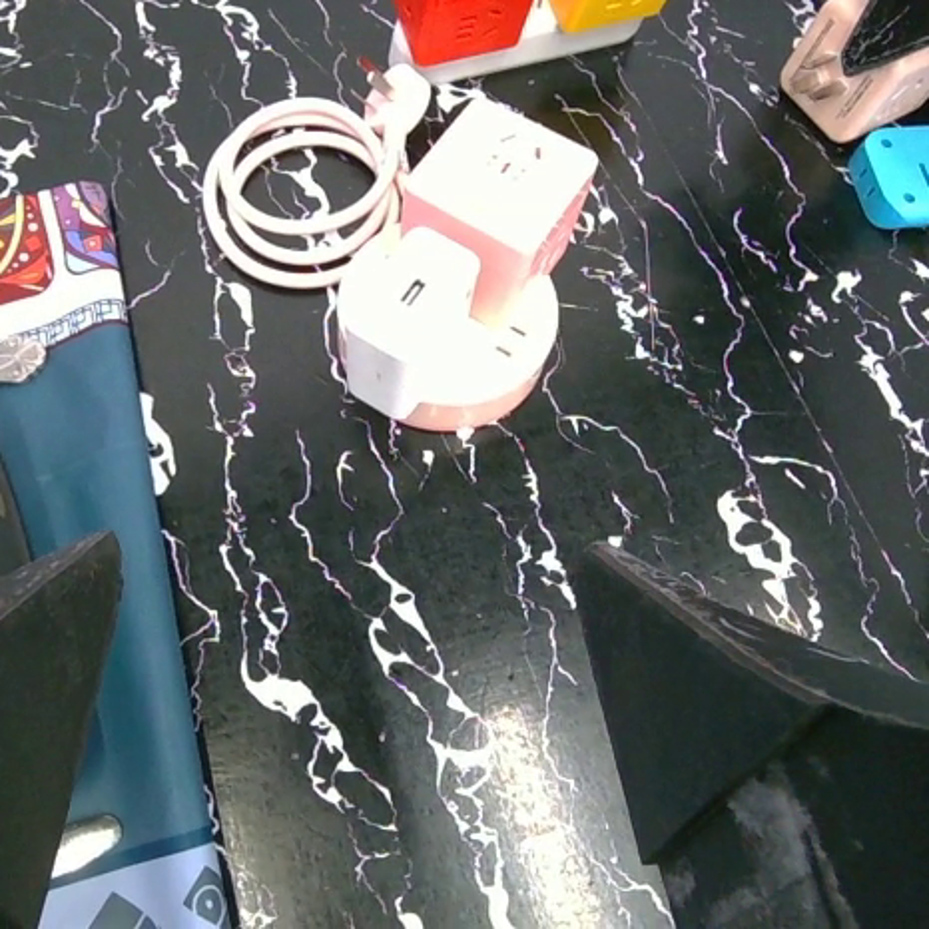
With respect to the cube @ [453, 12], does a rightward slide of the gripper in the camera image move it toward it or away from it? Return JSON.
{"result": "toward it"}
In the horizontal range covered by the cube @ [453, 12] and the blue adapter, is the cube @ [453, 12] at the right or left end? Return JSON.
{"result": "left"}
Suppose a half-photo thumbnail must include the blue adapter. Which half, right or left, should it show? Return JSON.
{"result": "right"}
